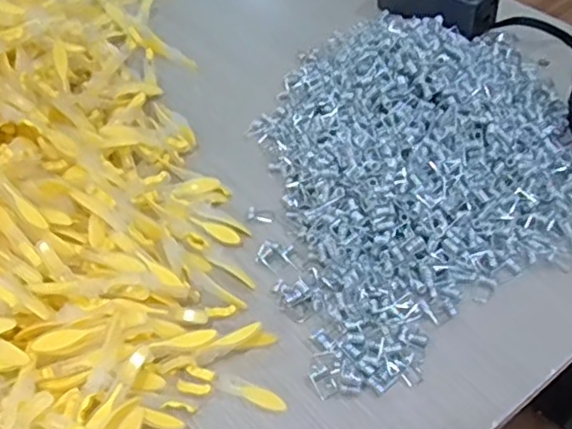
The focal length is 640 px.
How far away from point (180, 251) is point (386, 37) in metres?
0.28

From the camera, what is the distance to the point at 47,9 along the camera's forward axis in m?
0.69

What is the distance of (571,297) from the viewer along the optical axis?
1.535 ft

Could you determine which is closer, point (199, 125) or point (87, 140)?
point (87, 140)

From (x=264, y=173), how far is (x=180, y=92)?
16.1cm

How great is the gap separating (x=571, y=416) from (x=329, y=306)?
824 mm

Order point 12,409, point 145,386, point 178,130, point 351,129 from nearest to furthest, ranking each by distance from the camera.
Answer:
point 12,409, point 145,386, point 351,129, point 178,130

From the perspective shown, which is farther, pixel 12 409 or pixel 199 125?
pixel 199 125

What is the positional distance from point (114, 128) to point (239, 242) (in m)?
0.17

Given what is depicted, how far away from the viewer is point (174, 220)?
0.54 m

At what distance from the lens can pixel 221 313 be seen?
1.587 ft

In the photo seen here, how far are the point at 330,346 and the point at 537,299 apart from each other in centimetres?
16.0

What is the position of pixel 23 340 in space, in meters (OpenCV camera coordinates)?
(-0.196, 0.095, 0.468)

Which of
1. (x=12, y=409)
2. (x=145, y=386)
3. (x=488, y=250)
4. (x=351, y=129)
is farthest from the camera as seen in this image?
(x=351, y=129)

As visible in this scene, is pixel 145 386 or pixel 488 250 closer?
pixel 145 386

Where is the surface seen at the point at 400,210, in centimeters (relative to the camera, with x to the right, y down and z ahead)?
(8.9, -0.1, 49.6)

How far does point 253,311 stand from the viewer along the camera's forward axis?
19.03 inches

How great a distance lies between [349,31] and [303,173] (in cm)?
22.7

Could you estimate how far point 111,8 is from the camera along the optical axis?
0.79m

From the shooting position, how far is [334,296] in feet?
1.56

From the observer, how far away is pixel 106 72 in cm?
66.5

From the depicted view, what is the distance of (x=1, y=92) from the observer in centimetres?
55.6

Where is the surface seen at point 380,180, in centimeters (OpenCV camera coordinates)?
(7.5, -2.5, 50.5)
